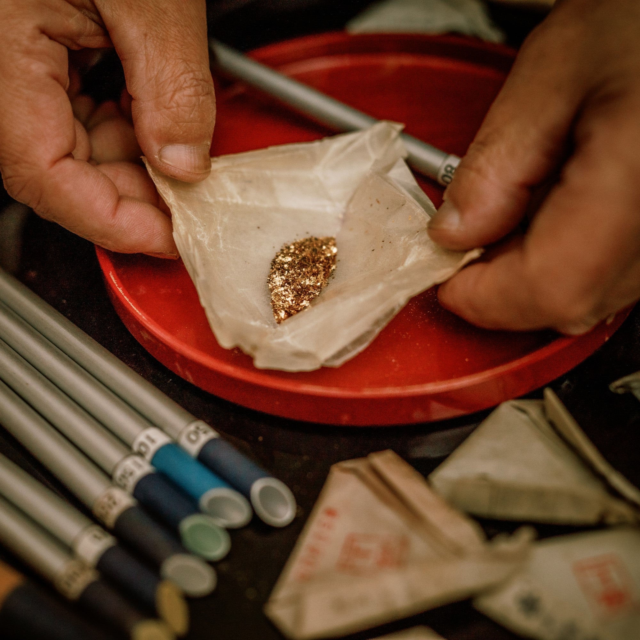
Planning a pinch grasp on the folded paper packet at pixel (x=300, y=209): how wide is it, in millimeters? 81 millimeters
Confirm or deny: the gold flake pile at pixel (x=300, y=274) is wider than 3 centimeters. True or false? false
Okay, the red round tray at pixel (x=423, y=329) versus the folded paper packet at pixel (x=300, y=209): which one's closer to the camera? the red round tray
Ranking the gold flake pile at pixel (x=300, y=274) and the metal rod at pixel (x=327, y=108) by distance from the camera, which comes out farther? the metal rod
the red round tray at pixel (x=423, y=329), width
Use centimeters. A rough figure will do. 13 centimeters
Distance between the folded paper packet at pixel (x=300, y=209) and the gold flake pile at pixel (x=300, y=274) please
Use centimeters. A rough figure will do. 3 centimeters
